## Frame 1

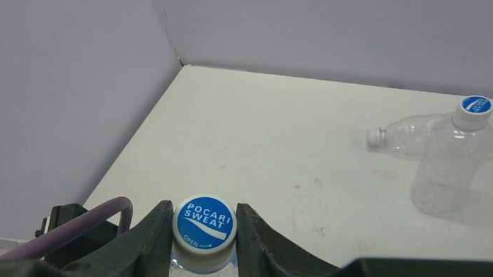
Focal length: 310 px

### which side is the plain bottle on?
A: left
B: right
B

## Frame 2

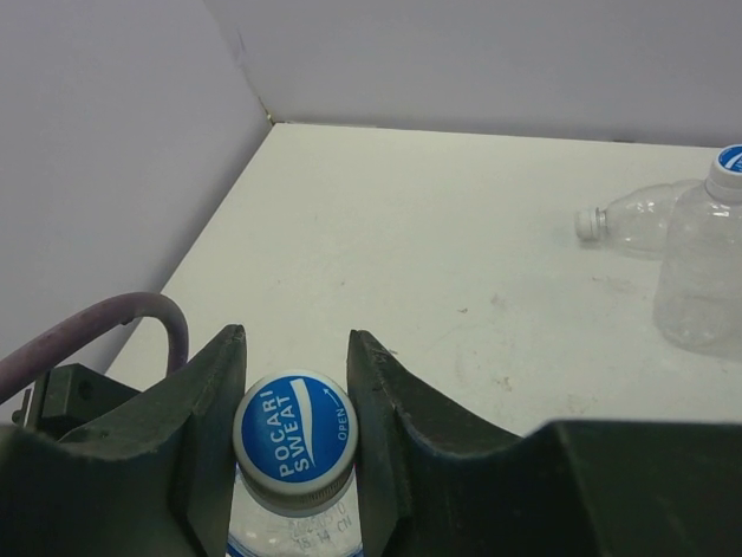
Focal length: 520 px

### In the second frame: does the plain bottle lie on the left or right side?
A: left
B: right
B

